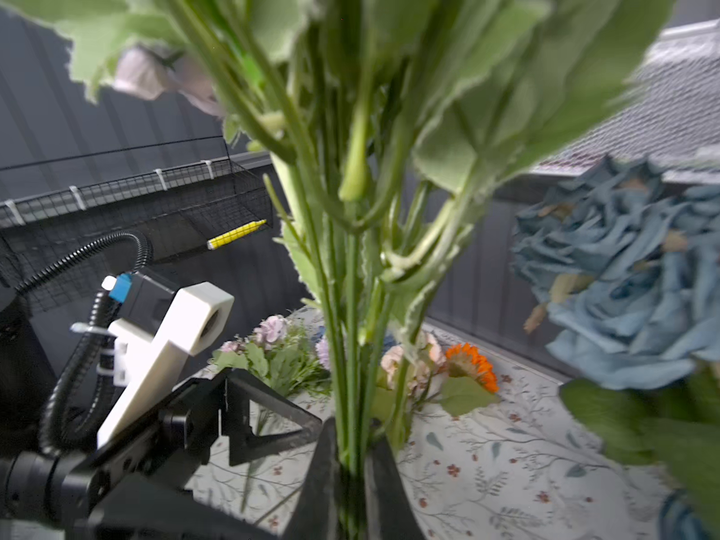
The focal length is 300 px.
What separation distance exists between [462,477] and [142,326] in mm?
432

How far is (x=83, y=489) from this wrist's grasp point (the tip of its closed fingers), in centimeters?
13.4

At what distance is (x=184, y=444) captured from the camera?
7.21 inches

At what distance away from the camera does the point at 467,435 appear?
469 mm

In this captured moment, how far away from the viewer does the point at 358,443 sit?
3.09 inches

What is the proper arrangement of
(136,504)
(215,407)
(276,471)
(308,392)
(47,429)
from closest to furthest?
(136,504), (47,429), (215,407), (276,471), (308,392)

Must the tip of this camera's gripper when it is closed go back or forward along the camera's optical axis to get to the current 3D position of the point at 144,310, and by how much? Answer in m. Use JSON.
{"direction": "forward", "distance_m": 0.066}

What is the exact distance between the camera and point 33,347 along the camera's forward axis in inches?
6.84

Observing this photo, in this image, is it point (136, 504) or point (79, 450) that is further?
point (79, 450)

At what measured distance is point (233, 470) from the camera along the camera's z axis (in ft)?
1.51

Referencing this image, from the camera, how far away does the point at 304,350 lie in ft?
1.83

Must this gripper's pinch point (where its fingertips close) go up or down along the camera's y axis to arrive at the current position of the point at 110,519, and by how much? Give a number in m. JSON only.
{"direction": "down", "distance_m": 0.044}

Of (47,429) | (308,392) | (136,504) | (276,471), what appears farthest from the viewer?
(308,392)

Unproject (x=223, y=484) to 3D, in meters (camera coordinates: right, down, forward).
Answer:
(-0.199, 0.293, 0.445)

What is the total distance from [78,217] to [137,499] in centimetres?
54.1

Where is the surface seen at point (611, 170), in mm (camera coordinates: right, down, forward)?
(159, -59, 194)

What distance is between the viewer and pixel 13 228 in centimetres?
43.5

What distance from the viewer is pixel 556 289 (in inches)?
6.95

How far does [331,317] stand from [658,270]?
168 mm

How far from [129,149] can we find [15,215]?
18.2 centimetres

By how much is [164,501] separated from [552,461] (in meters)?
0.48

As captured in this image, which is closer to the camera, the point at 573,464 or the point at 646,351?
the point at 646,351

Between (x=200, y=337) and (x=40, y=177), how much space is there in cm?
51.5

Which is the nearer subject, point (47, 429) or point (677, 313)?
point (677, 313)

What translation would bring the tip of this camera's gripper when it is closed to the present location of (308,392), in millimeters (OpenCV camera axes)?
(-95, 166, 476)

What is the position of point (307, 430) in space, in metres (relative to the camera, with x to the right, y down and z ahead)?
(-0.040, 0.112, 0.228)

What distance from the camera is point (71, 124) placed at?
0.46 meters
